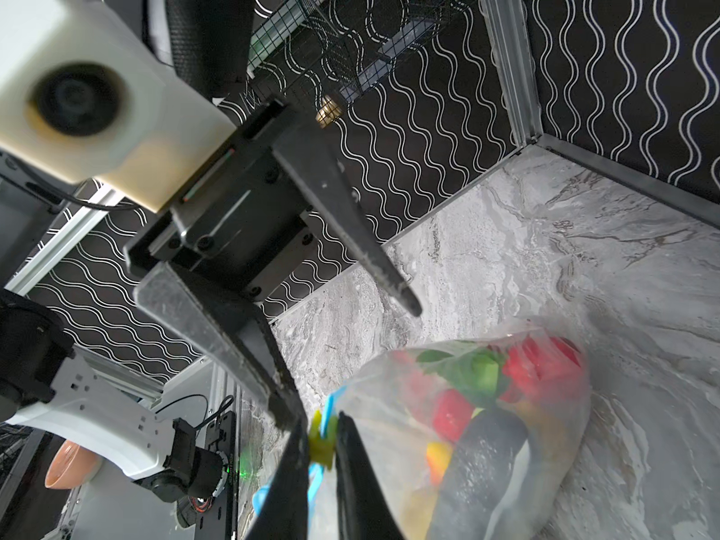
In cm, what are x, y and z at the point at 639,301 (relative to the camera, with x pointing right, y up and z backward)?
(30.1, -3.1, -37.1)

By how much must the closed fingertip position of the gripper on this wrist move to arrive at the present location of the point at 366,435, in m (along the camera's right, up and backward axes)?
(0.017, -0.112, -0.224)

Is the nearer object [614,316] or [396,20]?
[614,316]

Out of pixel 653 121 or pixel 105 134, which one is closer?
pixel 105 134

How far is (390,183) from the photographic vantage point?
2.027 ft

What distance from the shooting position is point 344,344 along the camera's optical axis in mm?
535

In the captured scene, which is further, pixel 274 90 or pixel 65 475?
pixel 65 475

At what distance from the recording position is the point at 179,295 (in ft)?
0.359

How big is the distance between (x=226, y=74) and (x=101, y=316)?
0.675 metres

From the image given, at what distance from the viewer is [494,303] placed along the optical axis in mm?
447

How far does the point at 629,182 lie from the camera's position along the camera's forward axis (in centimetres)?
46.6

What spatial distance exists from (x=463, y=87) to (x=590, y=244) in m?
0.321

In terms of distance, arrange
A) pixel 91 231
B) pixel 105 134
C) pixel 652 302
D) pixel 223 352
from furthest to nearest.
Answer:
pixel 91 231
pixel 652 302
pixel 223 352
pixel 105 134

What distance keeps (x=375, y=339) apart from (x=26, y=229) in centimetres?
43.7

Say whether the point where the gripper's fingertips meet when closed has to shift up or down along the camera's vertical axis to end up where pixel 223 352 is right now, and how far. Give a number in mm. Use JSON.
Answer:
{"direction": "up", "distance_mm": 20}

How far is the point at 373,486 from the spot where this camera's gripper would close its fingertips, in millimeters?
31

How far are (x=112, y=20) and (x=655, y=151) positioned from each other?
0.587 m

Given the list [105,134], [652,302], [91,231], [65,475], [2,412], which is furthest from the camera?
[65,475]

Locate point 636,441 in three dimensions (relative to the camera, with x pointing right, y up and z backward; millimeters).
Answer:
(247, -146, -312)

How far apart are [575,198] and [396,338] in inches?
12.74

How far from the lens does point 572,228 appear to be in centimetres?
45.4

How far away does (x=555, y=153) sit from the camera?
56.6 centimetres

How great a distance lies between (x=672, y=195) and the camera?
432mm

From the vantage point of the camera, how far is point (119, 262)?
0.535 meters

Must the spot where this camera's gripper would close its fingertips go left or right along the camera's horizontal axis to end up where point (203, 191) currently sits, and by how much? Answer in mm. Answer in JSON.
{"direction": "left", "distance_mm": 54}

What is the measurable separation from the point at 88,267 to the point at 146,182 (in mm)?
603

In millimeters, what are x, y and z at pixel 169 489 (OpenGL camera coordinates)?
(-270, -290, -402)
